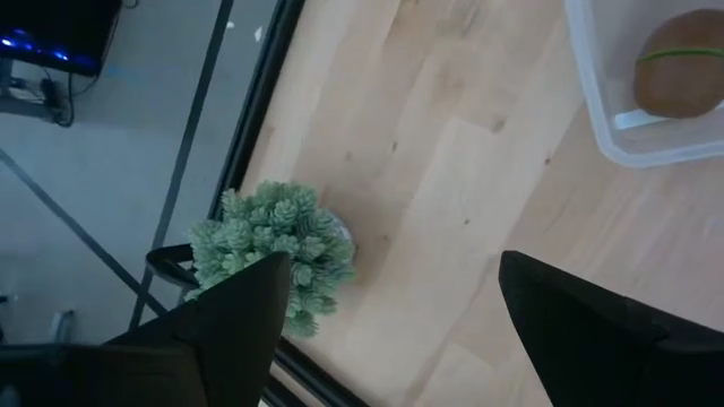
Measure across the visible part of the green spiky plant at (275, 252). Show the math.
Actual size: about 14.1 cm
Endpoints: (195, 225), (350, 279)
Apparent size = sqrt((350 - 195)^2 + (279 - 225)^2) = 164 px
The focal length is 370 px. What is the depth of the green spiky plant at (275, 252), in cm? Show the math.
Depth = focal length * actual size / apparent size = 370 * 14.1 / 164 = 31.8 cm
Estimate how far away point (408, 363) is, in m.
0.368
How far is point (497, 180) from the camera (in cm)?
32.2
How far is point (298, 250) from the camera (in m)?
0.292
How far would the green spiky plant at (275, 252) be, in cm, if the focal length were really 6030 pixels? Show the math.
Depth = focal length * actual size / apparent size = 6030 * 14.1 / 164 = 518.4 cm
